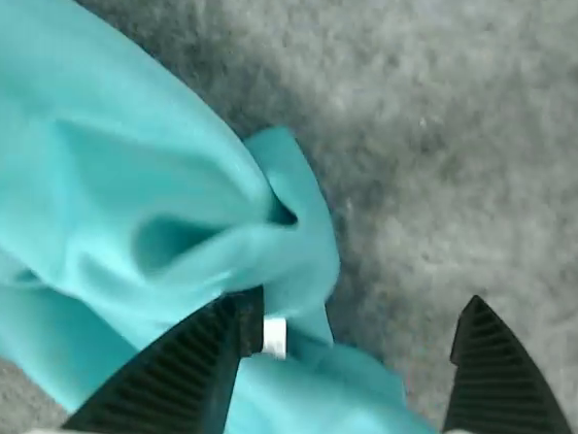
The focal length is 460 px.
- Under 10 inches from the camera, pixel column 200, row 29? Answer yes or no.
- Yes
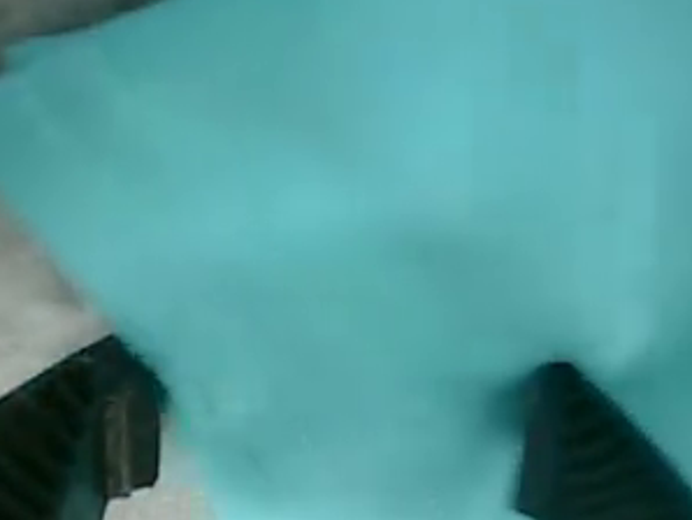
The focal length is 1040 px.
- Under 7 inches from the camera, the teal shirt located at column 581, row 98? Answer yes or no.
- Yes
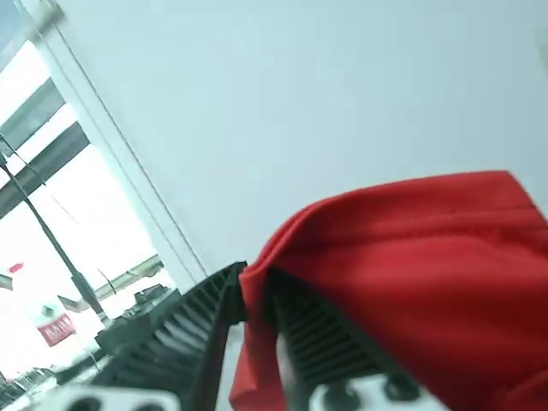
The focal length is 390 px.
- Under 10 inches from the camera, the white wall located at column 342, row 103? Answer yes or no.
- No
